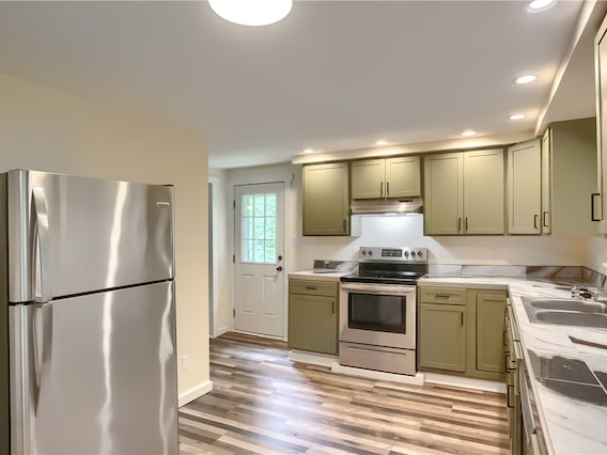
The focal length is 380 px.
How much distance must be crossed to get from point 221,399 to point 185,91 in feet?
8.04

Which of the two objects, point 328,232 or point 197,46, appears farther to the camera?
point 328,232

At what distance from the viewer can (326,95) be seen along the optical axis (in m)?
2.47

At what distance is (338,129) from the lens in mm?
3342

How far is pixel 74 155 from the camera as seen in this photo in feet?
8.07

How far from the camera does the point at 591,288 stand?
2799mm

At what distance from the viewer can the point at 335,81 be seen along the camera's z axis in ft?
7.30

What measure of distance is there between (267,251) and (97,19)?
12.5 feet

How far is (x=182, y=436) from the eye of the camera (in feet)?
8.78

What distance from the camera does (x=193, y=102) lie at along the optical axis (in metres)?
2.60

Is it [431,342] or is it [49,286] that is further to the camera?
[431,342]

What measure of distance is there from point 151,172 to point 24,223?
56.4 inches

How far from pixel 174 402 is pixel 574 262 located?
141 inches

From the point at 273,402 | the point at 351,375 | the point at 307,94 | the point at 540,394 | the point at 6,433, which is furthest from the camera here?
the point at 351,375

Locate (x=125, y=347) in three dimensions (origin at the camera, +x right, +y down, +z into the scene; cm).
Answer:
(-90, 61, 198)

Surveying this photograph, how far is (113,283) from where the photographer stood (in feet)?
6.35

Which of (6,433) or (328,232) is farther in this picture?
(328,232)

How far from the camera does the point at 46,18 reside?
158 cm

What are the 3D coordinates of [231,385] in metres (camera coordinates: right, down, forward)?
(-0.67, 1.46, 3.58)

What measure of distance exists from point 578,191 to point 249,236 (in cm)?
382

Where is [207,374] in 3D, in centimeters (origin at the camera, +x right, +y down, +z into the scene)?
(-85, 131, 346)

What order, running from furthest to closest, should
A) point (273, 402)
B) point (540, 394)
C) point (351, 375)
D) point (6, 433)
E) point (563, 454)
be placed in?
point (351, 375) > point (273, 402) > point (6, 433) > point (540, 394) > point (563, 454)

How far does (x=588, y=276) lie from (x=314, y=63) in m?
3.05
